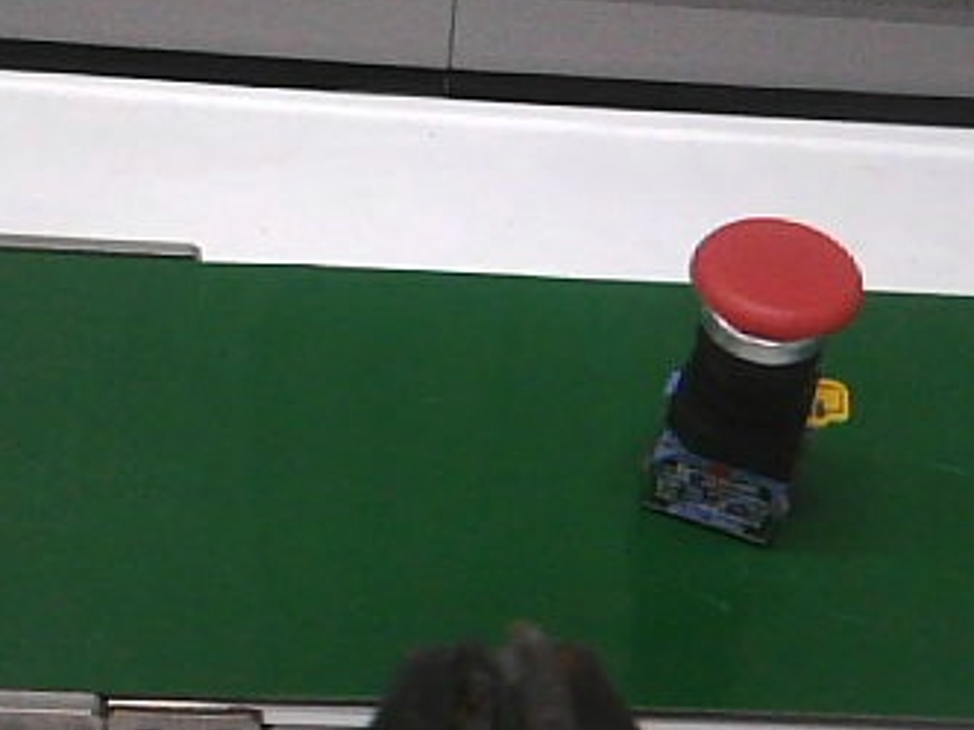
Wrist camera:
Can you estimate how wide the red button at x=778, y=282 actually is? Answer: 3.8 cm.
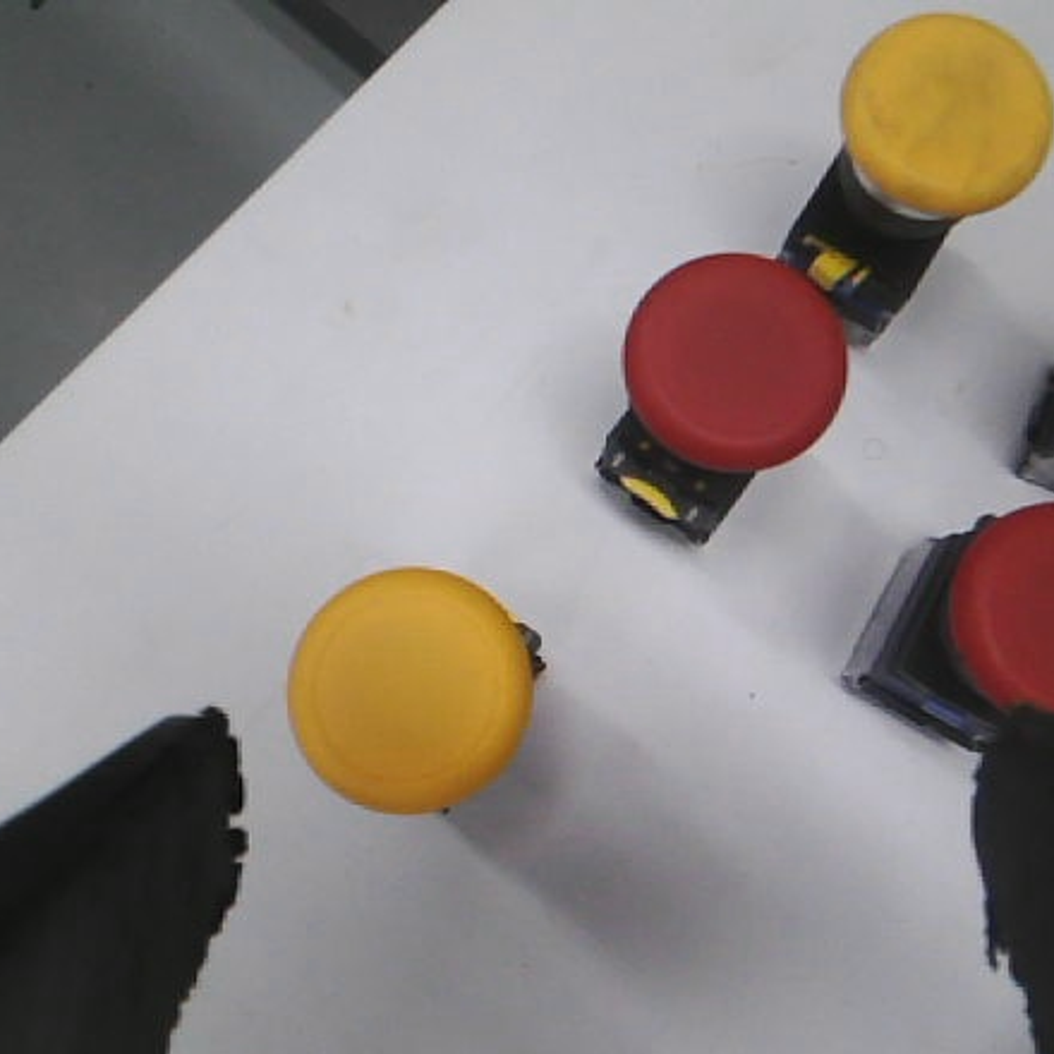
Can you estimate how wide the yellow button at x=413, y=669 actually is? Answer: 3.8 cm.
